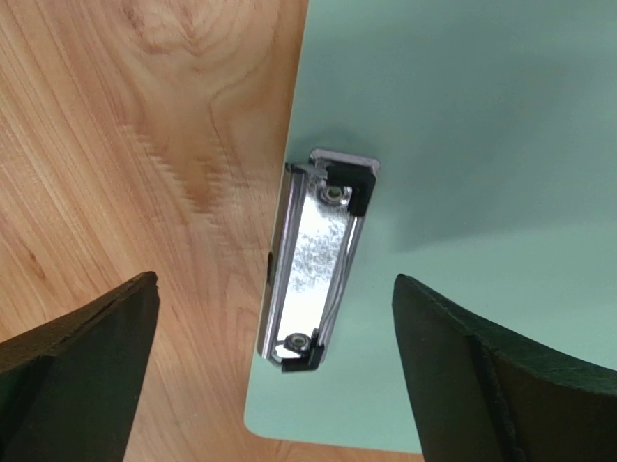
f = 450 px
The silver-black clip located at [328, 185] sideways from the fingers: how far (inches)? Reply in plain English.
Measured left/right from the fingertips, the silver-black clip located at [328, 185] sits 0.7 inches to the right.
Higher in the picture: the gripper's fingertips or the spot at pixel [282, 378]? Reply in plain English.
In the picture, the gripper's fingertips appear higher than the spot at pixel [282, 378].
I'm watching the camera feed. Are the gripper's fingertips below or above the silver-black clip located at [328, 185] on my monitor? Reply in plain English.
In the image, the gripper's fingertips are below the silver-black clip located at [328, 185].
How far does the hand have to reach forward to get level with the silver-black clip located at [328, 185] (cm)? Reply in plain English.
The gripper's remaining advance to be level with the silver-black clip located at [328, 185] is 2.2 centimeters.
